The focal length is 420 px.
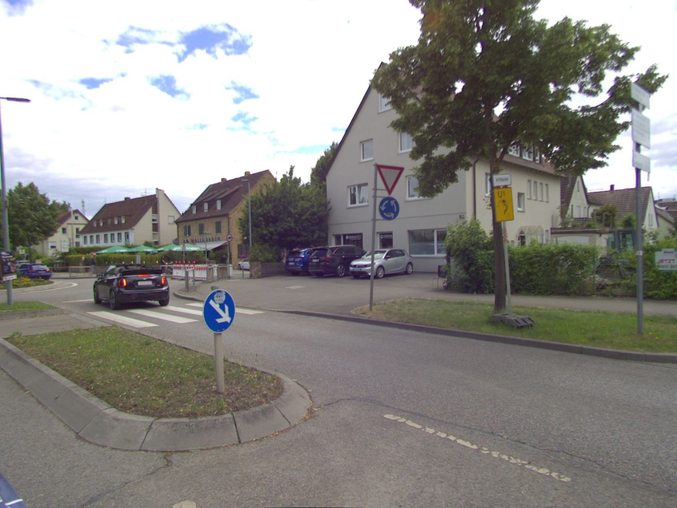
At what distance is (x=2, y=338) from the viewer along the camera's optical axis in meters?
6.91

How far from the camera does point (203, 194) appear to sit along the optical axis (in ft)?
202

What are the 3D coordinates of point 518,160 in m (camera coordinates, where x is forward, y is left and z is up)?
(26.82, -11.13, 5.66)

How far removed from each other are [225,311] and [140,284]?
329cm

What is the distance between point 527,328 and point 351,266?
1391cm

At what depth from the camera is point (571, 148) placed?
28.1 feet

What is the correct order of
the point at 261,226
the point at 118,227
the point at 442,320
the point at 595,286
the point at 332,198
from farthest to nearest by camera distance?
the point at 118,227 > the point at 332,198 > the point at 261,226 > the point at 595,286 > the point at 442,320

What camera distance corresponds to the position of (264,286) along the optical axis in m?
18.2

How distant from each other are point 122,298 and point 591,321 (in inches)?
470

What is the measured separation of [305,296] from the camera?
14433mm

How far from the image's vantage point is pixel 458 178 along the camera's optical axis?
34.8 feet

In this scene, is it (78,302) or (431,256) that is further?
(431,256)

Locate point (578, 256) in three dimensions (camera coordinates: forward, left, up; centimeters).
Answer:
(1267, -694, -6)

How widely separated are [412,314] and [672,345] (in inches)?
174

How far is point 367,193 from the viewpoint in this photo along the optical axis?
26813 millimetres

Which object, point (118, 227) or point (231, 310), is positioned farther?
point (118, 227)

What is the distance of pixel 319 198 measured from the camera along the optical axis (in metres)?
28.5

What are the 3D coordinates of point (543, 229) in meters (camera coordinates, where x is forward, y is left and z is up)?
(27.13, -12.73, 1.49)

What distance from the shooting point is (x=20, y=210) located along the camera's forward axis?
148 feet

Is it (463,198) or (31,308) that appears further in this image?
(463,198)

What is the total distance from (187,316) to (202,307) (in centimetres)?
216

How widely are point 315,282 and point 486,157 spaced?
421 inches

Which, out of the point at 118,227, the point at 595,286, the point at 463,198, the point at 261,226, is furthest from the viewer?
the point at 118,227
